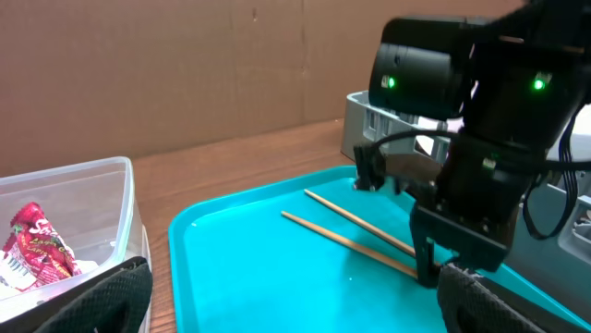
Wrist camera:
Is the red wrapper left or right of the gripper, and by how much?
left 21.3 cm

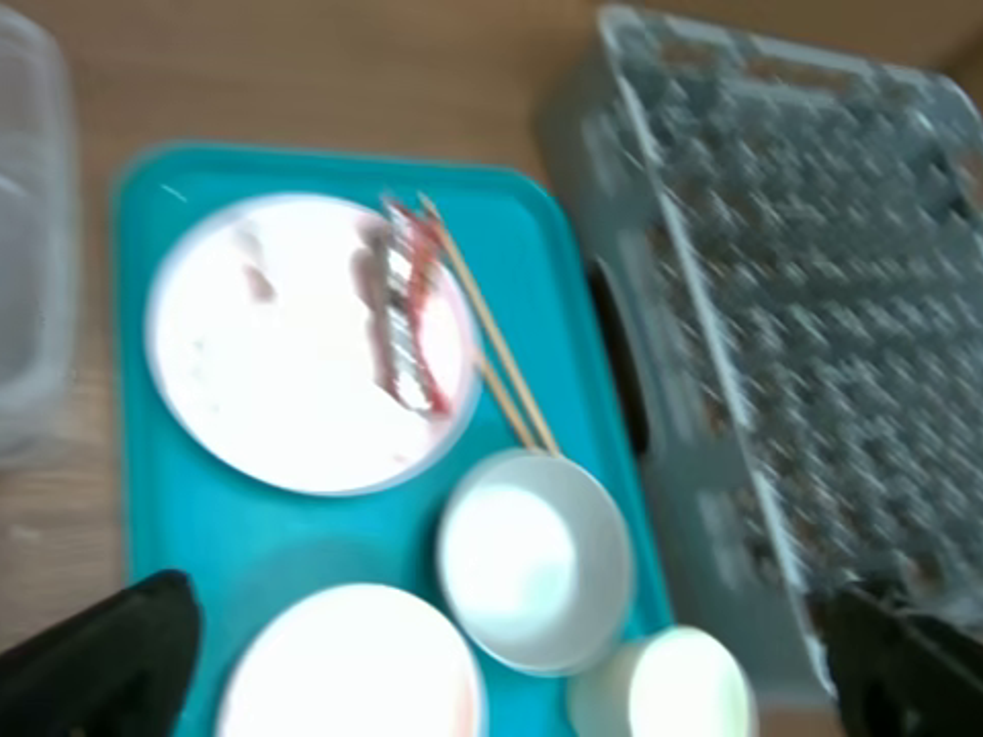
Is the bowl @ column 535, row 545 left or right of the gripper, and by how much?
right 1.2 cm

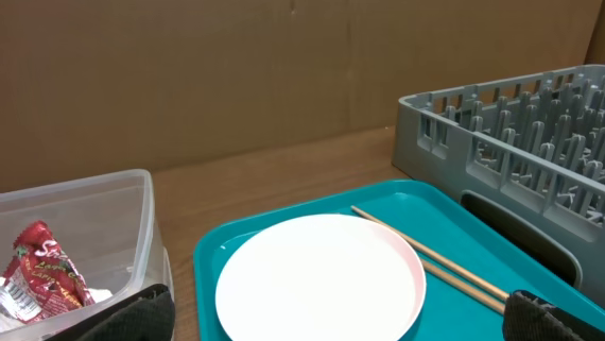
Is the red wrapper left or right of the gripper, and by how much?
left 21.1 cm

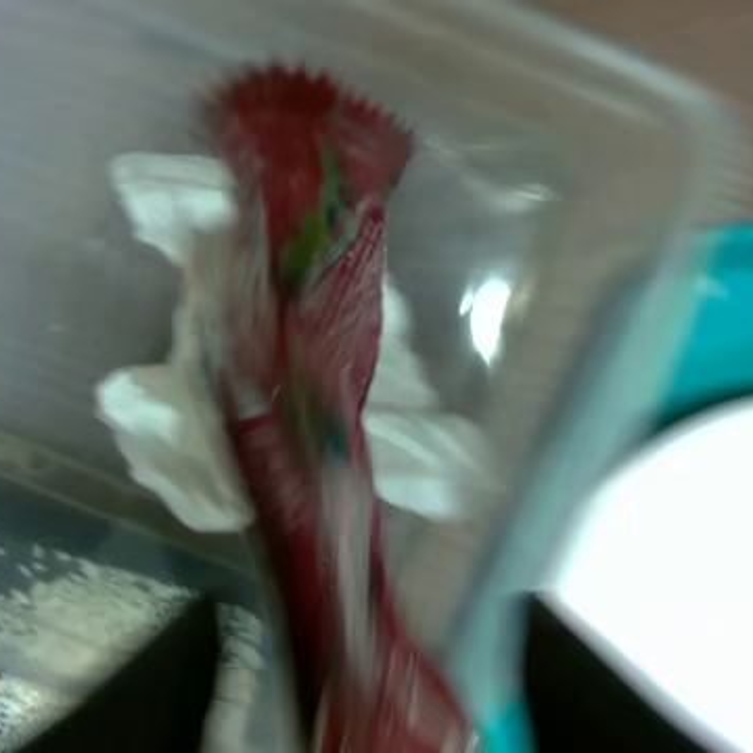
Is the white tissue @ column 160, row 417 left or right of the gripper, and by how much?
left 6.6 cm

